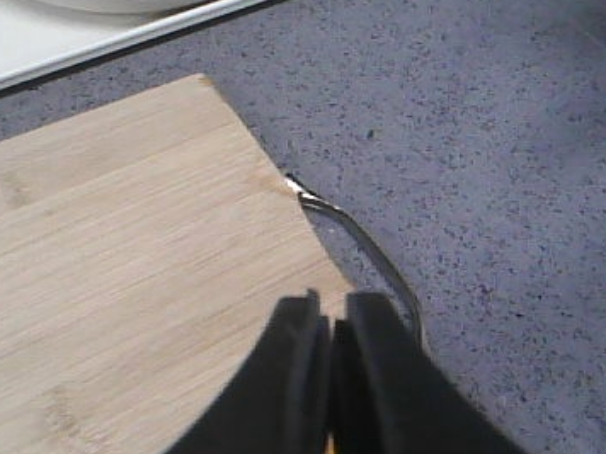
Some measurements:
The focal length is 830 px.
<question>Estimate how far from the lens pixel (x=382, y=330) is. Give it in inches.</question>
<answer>4.3 inches</answer>
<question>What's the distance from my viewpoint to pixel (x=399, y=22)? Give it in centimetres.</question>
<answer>44.7 centimetres</answer>
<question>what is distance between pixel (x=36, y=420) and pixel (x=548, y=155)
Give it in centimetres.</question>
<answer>25.6 centimetres</answer>
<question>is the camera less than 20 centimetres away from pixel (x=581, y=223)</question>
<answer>No</answer>
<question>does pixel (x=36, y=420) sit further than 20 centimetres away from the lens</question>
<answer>Yes</answer>
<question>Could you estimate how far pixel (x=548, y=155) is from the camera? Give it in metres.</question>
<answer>0.401 metres</answer>
